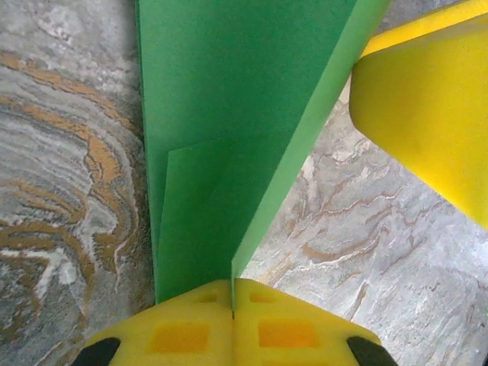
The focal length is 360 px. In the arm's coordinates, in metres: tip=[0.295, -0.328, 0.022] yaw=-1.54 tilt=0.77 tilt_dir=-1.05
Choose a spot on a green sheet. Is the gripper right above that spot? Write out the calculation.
Green sheet: pixel (255, 28)
Where the gripper would land: (215, 291)
Error right in the picture ≈ 0.000 m
Error up in the picture ≈ 0.066 m
Picture right, in the arm's axes = (cos(yaw), sin(yaw)) = (cos(-1.54), sin(-1.54)) = (0.031, -1.000)
Picture up, in the arm's axes = (-sin(yaw), cos(yaw)) = (1.000, 0.031)
Move = error right × picture right + error up × picture up = 0.000 × (0.031, -1.000) + 0.066 × (1.000, 0.031) = (0.066, 0.002) m
Target = tip + move = (0.295, -0.328) + (0.066, 0.002) = (0.361, -0.326) m
Length of the move = √(0.066² + 0.002²) = 0.066 m
Lined up (within 0.02 m)? 0.066 ≥ 0.02, so no
